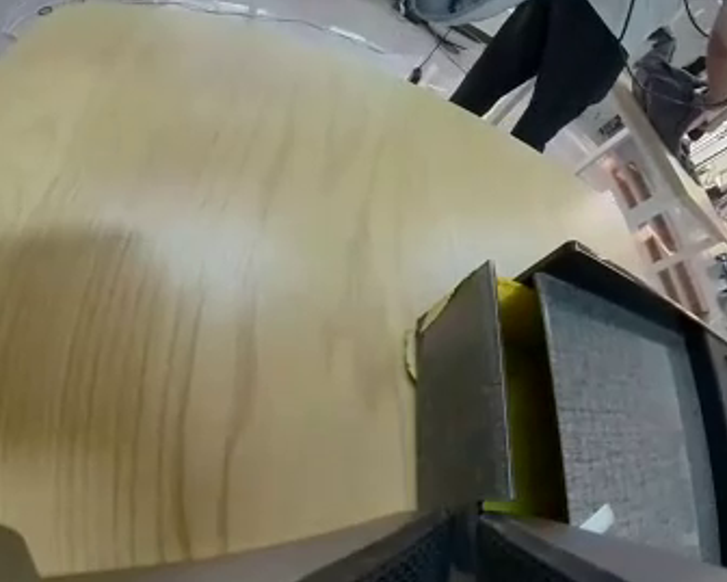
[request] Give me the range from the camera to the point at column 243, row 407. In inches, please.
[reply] 9.1in
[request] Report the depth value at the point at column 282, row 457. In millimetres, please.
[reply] 221mm
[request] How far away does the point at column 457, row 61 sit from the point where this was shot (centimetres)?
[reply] 352.7cm
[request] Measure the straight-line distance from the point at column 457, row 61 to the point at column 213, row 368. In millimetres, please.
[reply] 4448mm
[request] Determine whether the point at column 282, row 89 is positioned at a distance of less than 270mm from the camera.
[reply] Nope
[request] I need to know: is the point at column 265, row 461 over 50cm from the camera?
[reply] Nope
